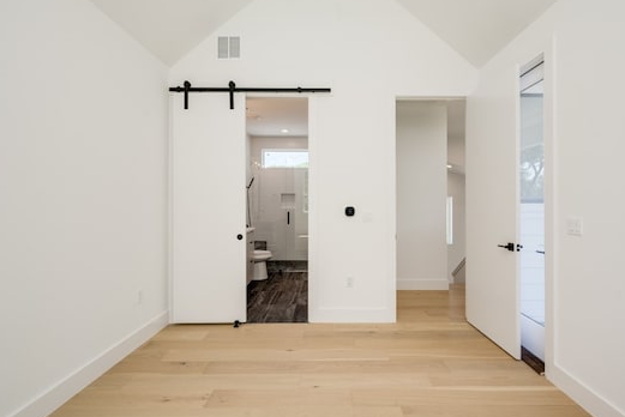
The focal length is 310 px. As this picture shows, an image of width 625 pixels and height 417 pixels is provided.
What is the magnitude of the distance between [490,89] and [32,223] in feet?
10.9

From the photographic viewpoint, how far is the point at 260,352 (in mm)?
2479

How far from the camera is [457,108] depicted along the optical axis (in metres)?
4.69

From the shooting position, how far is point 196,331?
2949 millimetres

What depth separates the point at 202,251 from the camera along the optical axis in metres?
3.07

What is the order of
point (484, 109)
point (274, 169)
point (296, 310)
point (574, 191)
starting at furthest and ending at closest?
point (274, 169) → point (296, 310) → point (484, 109) → point (574, 191)

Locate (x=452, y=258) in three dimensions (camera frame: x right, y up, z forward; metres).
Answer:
(3.58, -1.25, 7.54)

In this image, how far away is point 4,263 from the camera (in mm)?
1626

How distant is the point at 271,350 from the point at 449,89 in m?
2.88

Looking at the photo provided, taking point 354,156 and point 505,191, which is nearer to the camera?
point 505,191

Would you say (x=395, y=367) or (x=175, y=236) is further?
(x=175, y=236)

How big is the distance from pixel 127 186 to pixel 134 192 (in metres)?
0.10

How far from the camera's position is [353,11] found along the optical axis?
2.92 m

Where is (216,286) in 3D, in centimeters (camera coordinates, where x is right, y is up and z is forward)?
(-91, -76, 307)

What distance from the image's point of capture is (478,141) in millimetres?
2720

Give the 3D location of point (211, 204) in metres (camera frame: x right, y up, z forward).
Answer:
(-0.96, 0.05, 3.05)

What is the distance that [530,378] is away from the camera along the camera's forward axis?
1.99 meters

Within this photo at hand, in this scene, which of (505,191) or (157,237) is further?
(157,237)

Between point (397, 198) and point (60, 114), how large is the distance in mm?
3562

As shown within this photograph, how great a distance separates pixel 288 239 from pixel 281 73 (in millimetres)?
3337

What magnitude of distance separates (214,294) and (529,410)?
2.60 meters

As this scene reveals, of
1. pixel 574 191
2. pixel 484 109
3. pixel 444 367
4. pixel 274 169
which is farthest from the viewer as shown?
pixel 274 169

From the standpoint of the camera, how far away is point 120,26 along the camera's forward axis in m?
2.40
